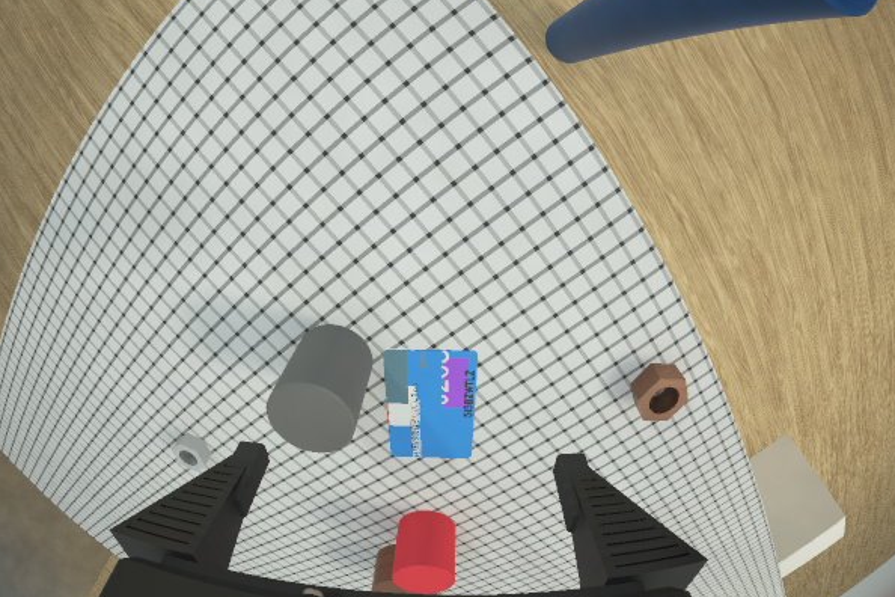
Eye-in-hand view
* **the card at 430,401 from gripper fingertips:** 5.0 inches
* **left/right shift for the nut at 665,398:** right: 6.0 inches
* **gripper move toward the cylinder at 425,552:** right: 0.0 inches, then down: 6.8 inches, then forward: 3.0 inches
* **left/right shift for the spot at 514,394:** right: 2.1 inches
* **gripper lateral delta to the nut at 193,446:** left: 6.8 inches
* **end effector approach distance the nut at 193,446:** 4.2 inches
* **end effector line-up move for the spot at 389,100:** left: 0.6 inches, then up: 4.3 inches
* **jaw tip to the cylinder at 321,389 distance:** 2.8 inches
